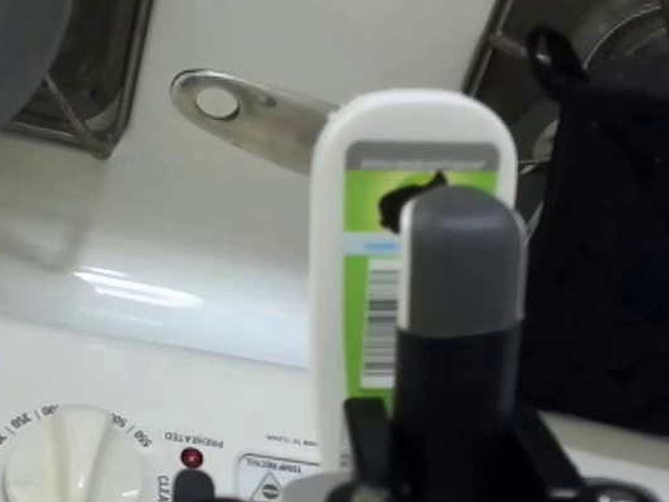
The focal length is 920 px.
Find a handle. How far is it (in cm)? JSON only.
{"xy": [271, 126], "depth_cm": 33.4}
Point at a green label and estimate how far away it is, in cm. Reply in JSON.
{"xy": [393, 167], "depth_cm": 16.5}
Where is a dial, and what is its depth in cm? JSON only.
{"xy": [71, 476], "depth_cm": 31.5}
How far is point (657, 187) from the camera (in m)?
0.37
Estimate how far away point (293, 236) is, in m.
0.53
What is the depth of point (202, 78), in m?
0.33
